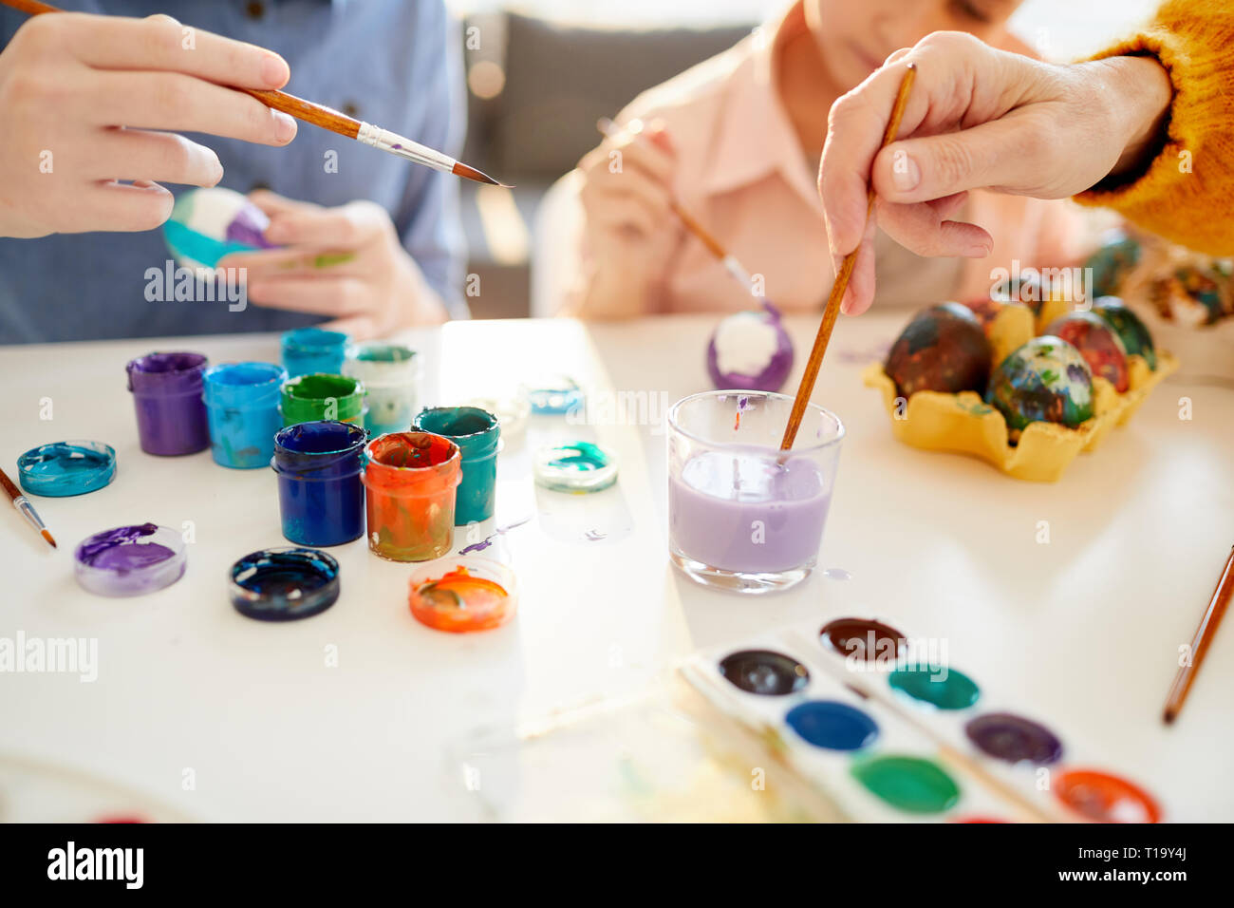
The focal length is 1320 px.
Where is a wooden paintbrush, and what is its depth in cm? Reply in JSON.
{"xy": [843, 282], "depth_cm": 45.7}
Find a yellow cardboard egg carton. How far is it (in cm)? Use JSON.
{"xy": [990, 424], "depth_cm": 52.6}
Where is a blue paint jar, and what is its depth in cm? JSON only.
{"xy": [321, 482], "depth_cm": 44.6}
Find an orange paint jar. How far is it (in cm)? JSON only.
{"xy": [411, 494], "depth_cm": 43.8}
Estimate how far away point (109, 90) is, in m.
0.460
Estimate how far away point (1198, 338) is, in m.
0.653
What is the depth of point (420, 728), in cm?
37.3
